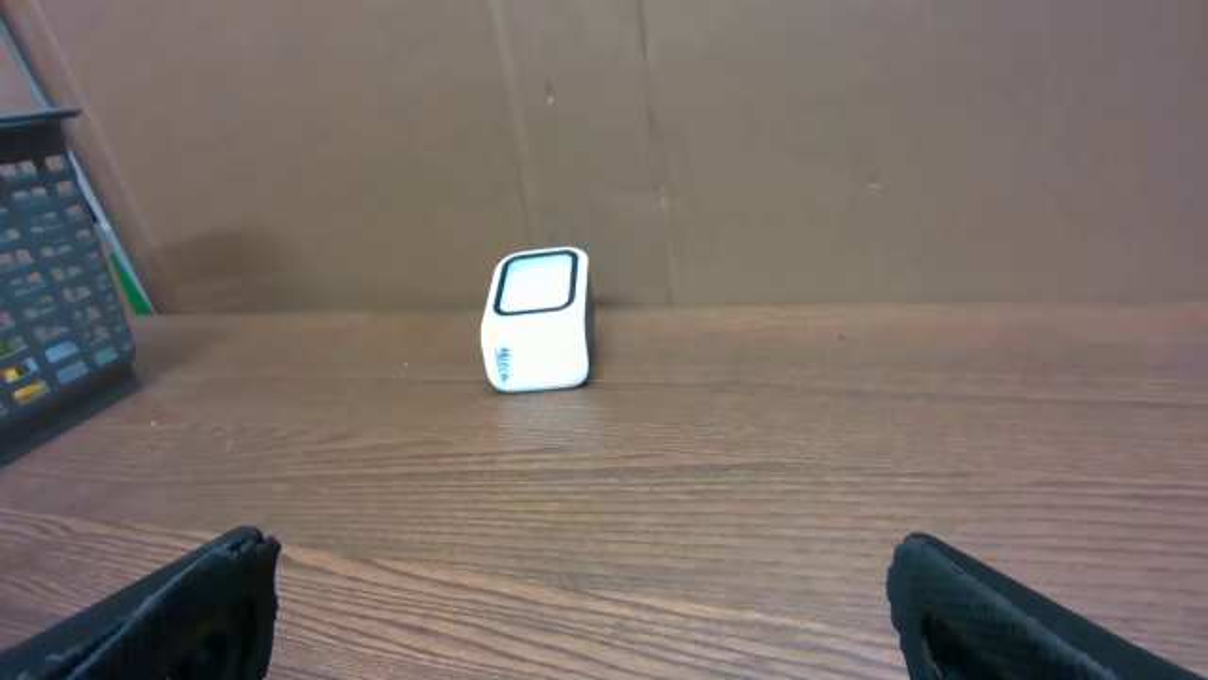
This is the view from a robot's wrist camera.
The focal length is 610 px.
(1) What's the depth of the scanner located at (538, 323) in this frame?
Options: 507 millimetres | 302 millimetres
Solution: 507 millimetres
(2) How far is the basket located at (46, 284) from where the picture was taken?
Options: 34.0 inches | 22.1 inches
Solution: 22.1 inches
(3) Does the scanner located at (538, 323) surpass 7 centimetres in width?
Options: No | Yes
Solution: Yes
